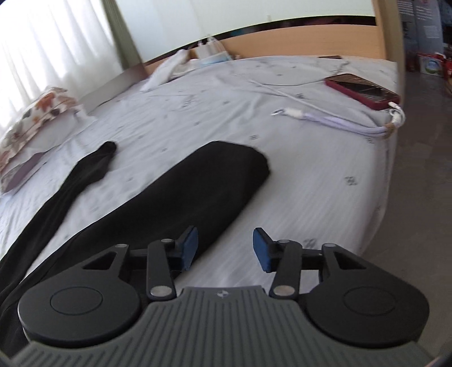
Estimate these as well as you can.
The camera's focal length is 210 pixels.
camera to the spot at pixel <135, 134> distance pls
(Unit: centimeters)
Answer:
50.8 cm
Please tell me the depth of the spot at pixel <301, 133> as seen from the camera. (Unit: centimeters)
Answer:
27.1 cm
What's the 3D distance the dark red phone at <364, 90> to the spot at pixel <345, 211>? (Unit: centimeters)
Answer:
27.2 cm
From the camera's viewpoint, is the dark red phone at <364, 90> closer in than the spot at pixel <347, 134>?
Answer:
no
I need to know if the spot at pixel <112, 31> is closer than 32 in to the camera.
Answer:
no
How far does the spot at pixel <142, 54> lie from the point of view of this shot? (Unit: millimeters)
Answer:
1312 mm
